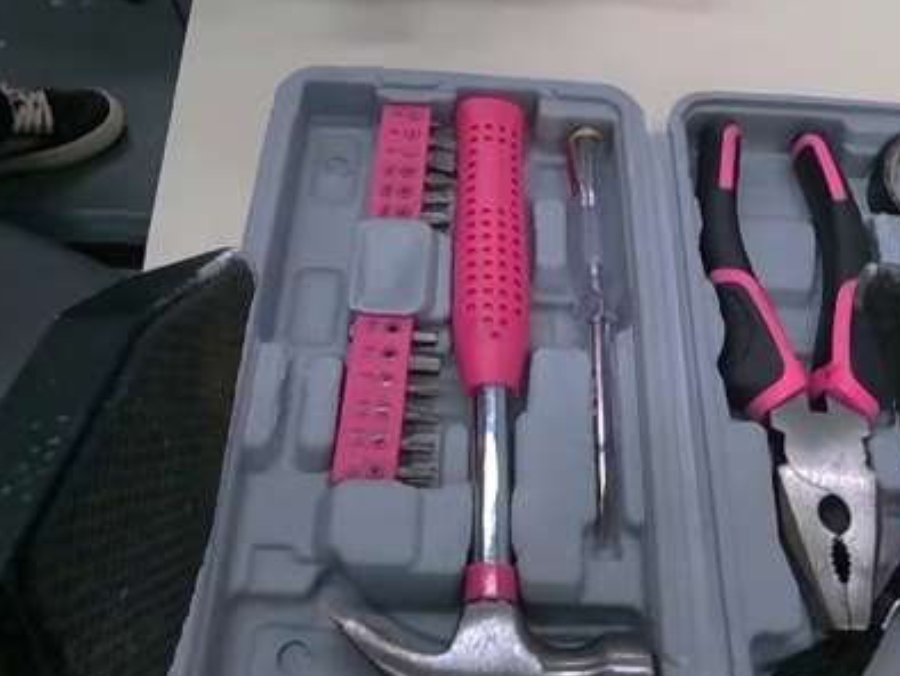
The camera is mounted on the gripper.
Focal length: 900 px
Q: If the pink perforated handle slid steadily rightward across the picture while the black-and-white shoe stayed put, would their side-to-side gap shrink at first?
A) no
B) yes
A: A
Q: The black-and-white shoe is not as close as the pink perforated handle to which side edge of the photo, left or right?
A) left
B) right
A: B
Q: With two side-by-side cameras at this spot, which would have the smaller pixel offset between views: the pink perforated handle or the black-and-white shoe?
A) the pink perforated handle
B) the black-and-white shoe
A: B
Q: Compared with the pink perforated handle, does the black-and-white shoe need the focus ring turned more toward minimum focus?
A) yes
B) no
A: B
